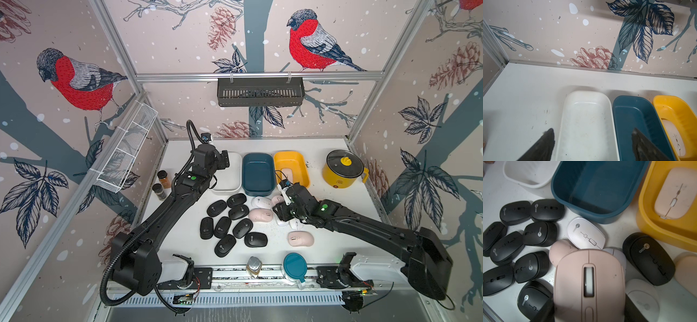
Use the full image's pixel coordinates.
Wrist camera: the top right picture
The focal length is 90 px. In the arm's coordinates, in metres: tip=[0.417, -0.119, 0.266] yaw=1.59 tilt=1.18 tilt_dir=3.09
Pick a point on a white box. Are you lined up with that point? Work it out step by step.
White box: pixel (584, 120)
Spot straight below the gripper: (578, 153)
Offset right in the image ~ 0.012 m
Offset up in the image ~ 0.092 m
Image right, in the arm's axes = (cos(yaw), sin(yaw)) = (cos(1.59), sin(1.59)) = (-0.019, 1.000)
Image up, in the arm's axes = (-sin(yaw), cos(yaw)) = (-1.000, -0.019)
Move = offset right * image right + offset up * image up = 0.012 * (-0.019, 1.000) + 0.092 * (-1.000, -0.019) = (-0.092, 0.010) m
Goal = tip + move = (0.417, -0.119) + (-0.092, 0.010) = (0.325, -0.109) m
Distance to move = sqrt((-0.092)**2 + 0.010**2) = 0.093 m
Lined up (within 0.02 m)? 0.093 >= 0.02, so no
